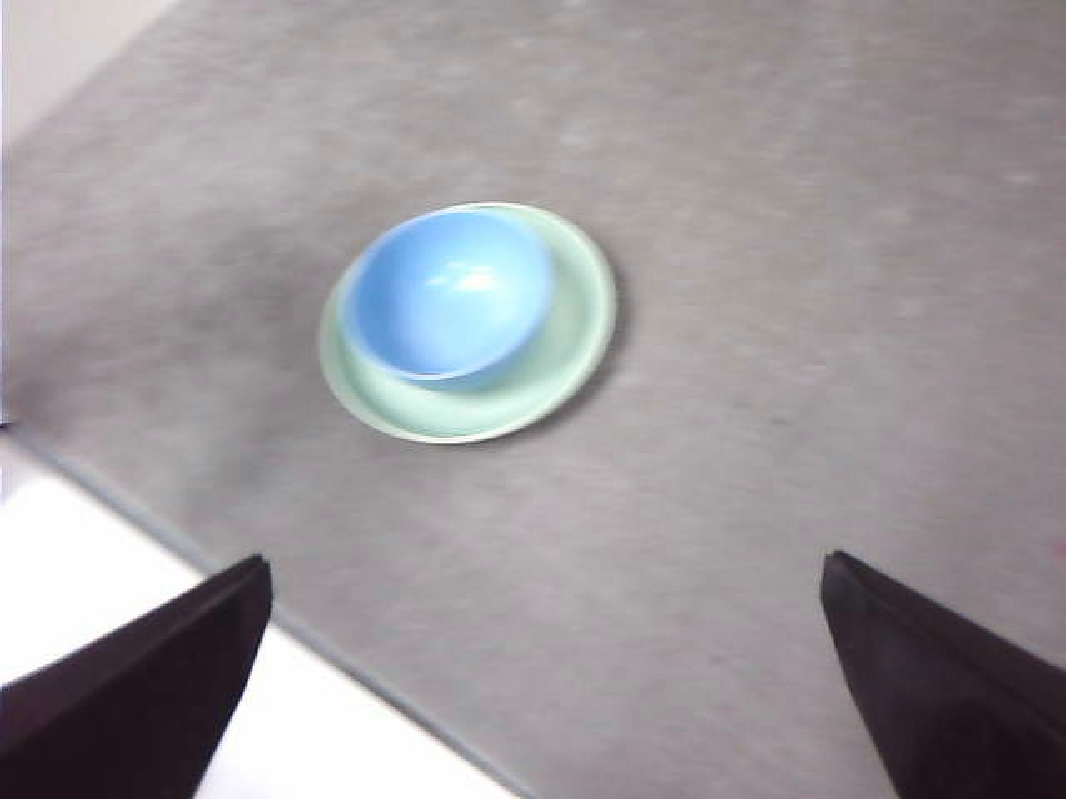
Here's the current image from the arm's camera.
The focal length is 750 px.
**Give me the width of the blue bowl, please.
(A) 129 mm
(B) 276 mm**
(A) 129 mm

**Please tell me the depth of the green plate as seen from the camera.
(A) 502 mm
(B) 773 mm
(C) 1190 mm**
(A) 502 mm

